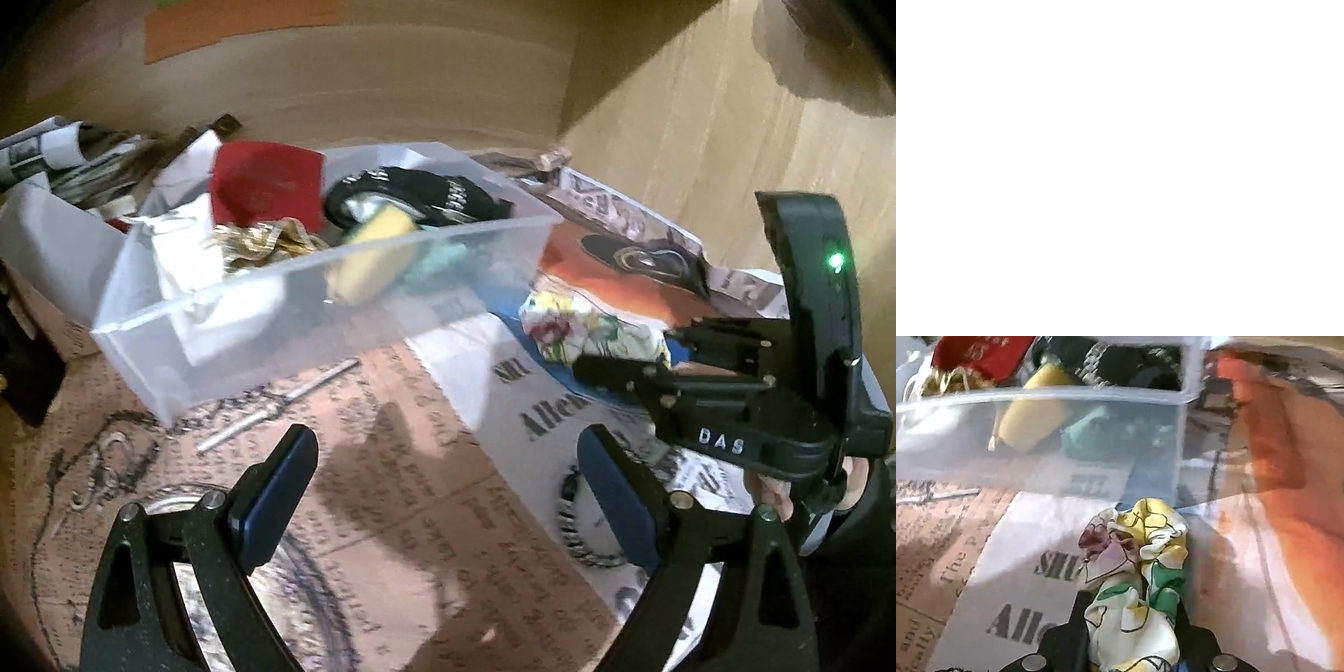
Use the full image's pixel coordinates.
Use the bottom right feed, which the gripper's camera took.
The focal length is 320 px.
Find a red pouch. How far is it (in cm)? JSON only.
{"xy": [984, 340], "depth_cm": 19.6}
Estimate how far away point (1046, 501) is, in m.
0.182
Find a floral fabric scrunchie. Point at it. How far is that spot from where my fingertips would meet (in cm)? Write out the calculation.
Where the fingertips would meet: pixel (1128, 614), depth: about 12.9 cm
Floral fabric scrunchie: pixel (1136, 575), depth: about 11.1 cm
Ahead = object depth - fingertip depth = 11.1 - 12.9 = -1.8 cm
Right of the fingertips: about 0.3 cm
Down from the fingertips: about -1.9 cm
Straight-line distance = sqrt(ahead^2 + right^2 + down^2) = sqrt((-1.8)^2 + 0.3^2 + (-1.9)^2) = 2.6 cm
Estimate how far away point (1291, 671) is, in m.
0.101
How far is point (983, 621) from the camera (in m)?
0.134
